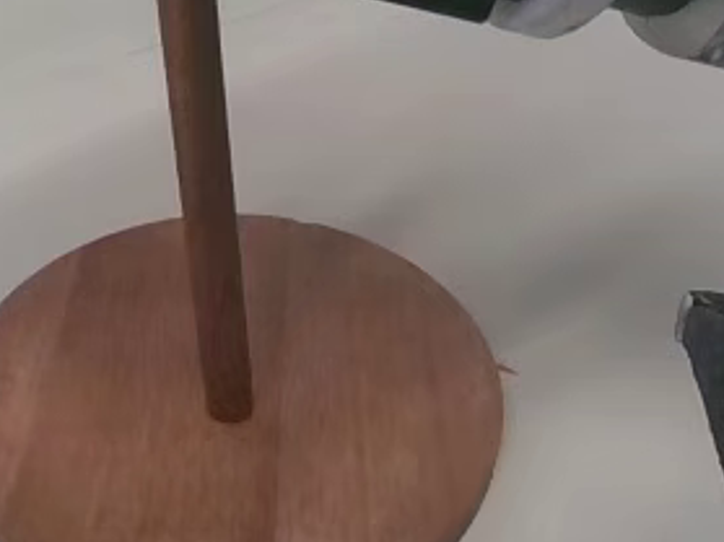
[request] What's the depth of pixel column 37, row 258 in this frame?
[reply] Roughly 30.8 centimetres from the viewpoint.
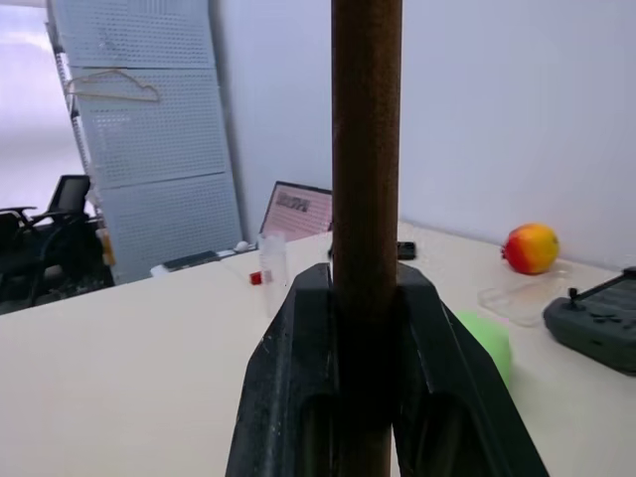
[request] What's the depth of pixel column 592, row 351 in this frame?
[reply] Roughly 35.6 centimetres from the viewpoint.
